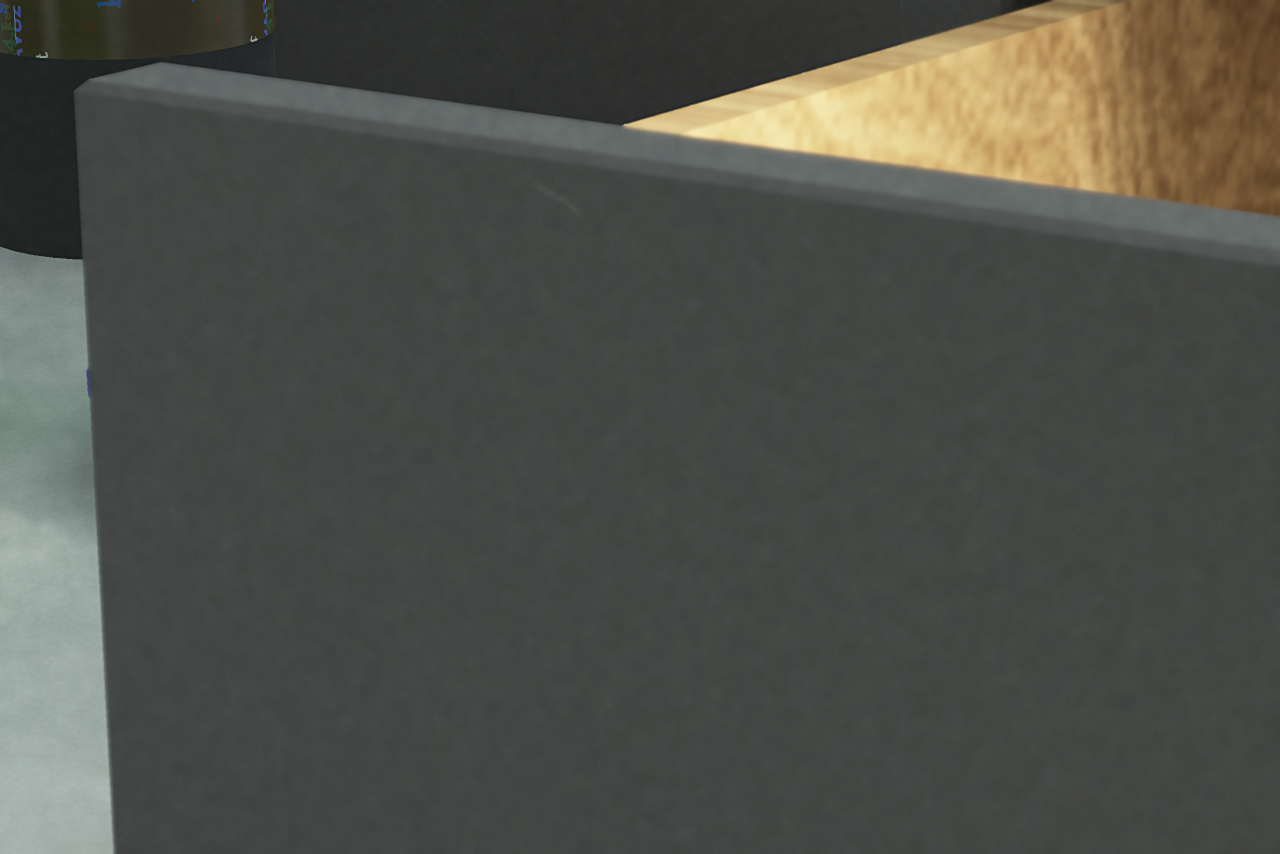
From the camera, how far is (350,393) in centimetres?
38.2

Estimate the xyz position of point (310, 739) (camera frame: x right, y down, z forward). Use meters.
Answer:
(-0.031, 0.029, 0.395)

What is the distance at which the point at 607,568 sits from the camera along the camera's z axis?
1.209ft

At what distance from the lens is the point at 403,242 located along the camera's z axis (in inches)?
14.72

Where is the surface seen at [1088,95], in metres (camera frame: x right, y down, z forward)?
(0.056, -0.042, 0.528)

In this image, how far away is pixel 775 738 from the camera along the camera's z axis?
14.24 inches

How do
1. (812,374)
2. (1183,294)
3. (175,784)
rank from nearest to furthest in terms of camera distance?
(1183,294)
(812,374)
(175,784)

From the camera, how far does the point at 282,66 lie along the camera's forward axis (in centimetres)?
118.0

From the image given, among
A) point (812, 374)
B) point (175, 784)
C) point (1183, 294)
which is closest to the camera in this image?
point (1183, 294)

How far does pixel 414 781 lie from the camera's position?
38.8cm

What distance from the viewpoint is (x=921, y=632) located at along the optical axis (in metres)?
0.350

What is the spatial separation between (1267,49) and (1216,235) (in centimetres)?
24.3

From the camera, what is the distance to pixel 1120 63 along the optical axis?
1.749 feet

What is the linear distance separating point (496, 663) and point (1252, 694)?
0.254 feet

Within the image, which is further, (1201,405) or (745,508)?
(745,508)

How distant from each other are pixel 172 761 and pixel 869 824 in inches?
3.22

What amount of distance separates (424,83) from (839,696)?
2.751 ft

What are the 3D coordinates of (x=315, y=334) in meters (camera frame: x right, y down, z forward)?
(-0.030, -0.008, 0.383)

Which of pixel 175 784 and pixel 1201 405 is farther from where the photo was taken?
pixel 175 784

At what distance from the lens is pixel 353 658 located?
1.278 ft

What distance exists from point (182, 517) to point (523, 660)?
41 mm
